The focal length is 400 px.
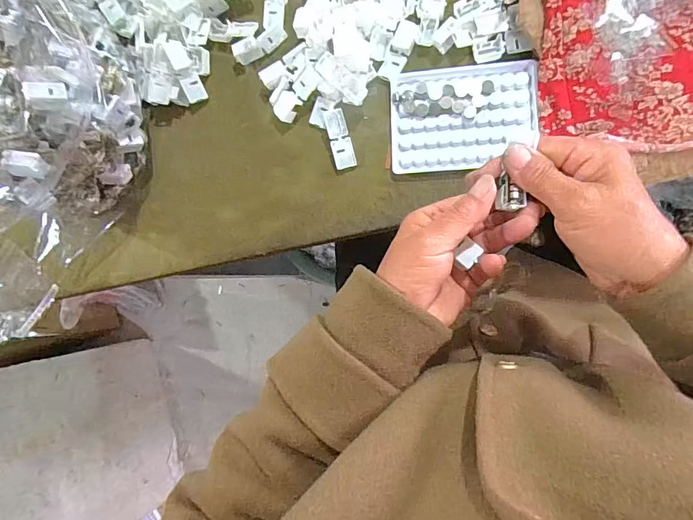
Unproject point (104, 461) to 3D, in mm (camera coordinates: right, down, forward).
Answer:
(-545, 460, 975)

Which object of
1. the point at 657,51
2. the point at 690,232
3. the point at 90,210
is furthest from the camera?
the point at 690,232

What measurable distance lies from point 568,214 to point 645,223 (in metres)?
0.040

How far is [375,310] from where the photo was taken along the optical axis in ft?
0.842

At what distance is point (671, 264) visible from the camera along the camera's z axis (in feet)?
0.661

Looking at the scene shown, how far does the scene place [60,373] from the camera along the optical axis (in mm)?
953

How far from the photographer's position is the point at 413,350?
0.860ft

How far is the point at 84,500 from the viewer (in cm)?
91.8

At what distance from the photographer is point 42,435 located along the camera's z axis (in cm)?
87.6

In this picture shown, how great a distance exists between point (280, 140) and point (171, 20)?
0.521 ft

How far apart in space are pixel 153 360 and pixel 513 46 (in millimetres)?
1206

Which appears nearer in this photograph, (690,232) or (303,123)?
(303,123)

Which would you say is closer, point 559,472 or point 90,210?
point 559,472

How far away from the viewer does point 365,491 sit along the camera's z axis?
0.197 metres

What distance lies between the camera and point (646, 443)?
16.5 centimetres

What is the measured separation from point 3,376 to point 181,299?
41.3 centimetres

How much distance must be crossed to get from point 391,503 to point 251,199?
29.9 centimetres

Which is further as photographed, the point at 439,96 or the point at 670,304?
the point at 439,96

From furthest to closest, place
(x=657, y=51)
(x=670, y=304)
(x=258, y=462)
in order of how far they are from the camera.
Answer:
1. (x=657, y=51)
2. (x=258, y=462)
3. (x=670, y=304)

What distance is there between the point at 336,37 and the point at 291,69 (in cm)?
5.2

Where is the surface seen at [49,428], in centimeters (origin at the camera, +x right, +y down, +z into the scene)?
(-60.6, 34.7, 89.2)

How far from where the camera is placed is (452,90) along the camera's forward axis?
35.0 centimetres

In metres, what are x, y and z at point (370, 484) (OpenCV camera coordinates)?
(0.013, 0.112, 0.200)
